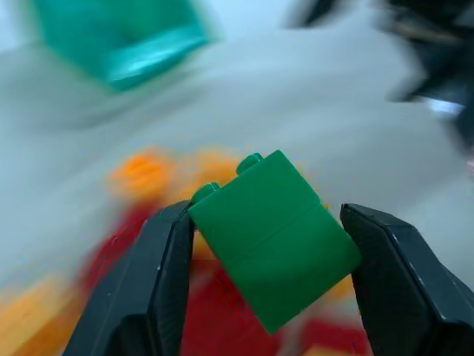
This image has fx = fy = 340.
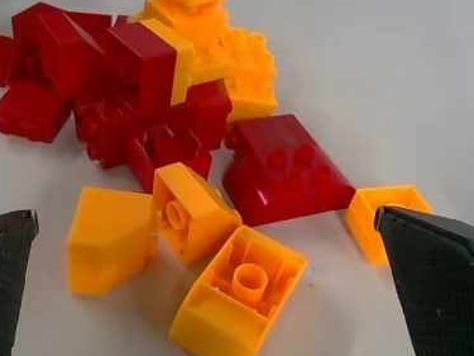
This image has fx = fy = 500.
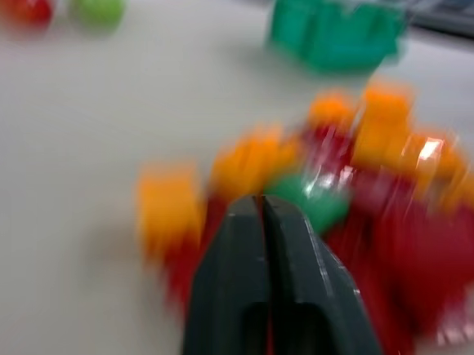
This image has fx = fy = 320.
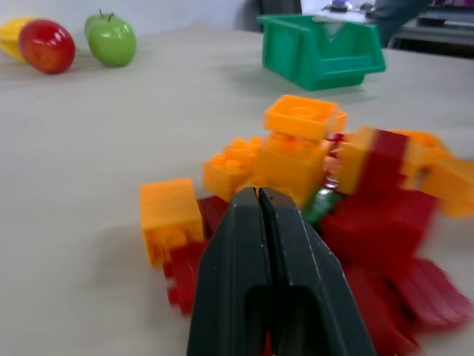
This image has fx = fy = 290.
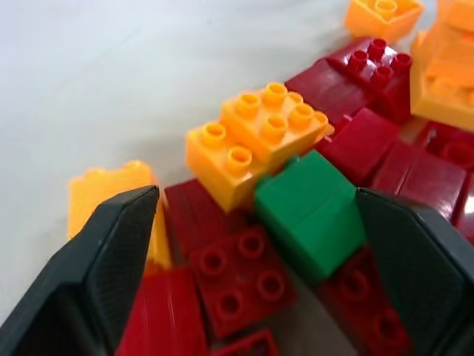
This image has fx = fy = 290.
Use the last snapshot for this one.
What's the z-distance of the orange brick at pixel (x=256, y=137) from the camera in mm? The orange brick at pixel (x=256, y=137) lies at roughly 111 mm from the camera.
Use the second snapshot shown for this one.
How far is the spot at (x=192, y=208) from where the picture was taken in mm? The picture puts the spot at (x=192, y=208) at a depth of 189 mm.
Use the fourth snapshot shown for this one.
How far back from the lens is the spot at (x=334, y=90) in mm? The camera is separated from the spot at (x=334, y=90) by 406 mm.
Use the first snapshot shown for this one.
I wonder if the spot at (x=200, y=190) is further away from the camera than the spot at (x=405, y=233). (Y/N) Y
